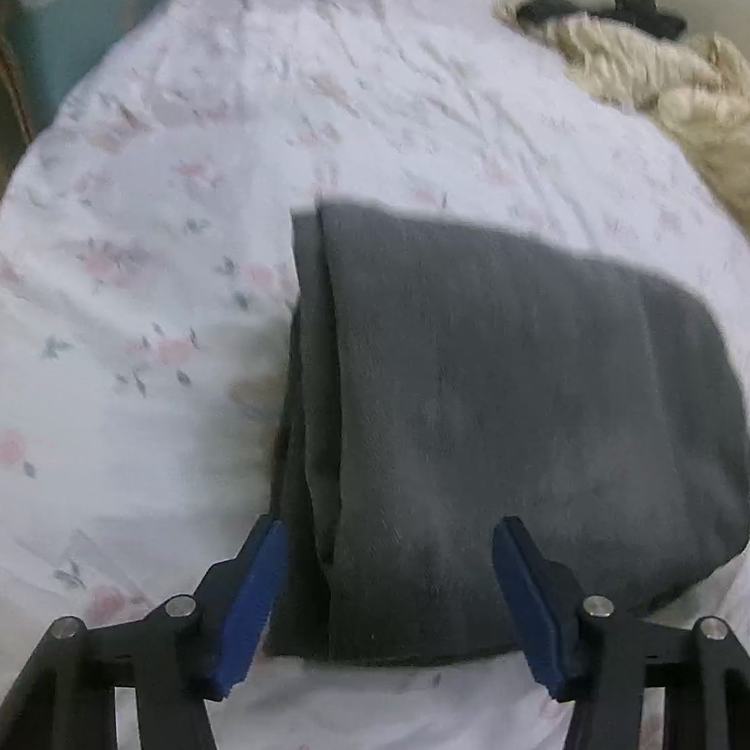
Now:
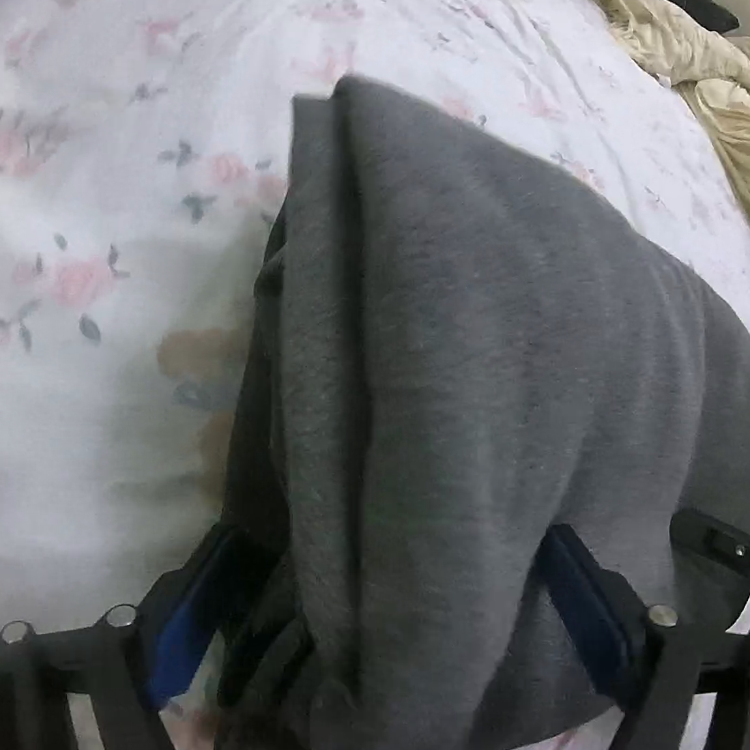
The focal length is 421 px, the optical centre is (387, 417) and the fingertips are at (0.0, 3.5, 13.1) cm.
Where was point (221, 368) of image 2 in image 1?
[269, 398]
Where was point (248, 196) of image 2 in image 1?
[274, 290]
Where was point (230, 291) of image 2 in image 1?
[272, 352]
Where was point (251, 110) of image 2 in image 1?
[269, 231]
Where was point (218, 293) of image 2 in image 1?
[264, 354]
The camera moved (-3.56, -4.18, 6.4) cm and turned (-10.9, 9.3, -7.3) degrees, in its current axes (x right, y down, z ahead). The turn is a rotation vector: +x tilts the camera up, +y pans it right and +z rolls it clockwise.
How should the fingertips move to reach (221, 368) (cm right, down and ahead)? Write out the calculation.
Match in image 1: (269, 398)
Lens distortion: small
With the camera's turn undone = (269, 398) rotated by (10.9, -9.3, 7.3) degrees = (195, 291)
Parallax in y = 291 − 368 = -77 px
Pixels from centre = 291 − 417 = -126 px
Depth = (focal length × move down − pixels from centre × move ahead) / parallax = (421 × (-4.18) − (-126) × 6.4) / (-77) = (-1759.78 − (-806.4)) / (-77) = -953.38 / (-77) = 12.4 cm
Right of the camera ≈ -5.2 cm
Down from the camera ≈ -1.5 cm
Offset = (right, down, depth) − fingertips = (-5.2, -1.5, 12.4) − (0.0, 3.5, 13.1) = (-5.2, -5.0, -0.7) cm
Between the fingers? no
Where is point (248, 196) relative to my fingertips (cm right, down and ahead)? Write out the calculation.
Match in image 1: (274, 290)
Lens distortion: too large to triangulate
Estimated depth ≈ 13.6 cm
Right of the camera ≈ -5.2 cm
Down from the camera ≈ -8.3 cm
Offset = (right, down, depth) − fingertips = (-5.2, -8.3, 13.6) − (0.0, 3.5, 13.1) = (-5.2, -11.8, 0.5) cm
Between the fingers? no
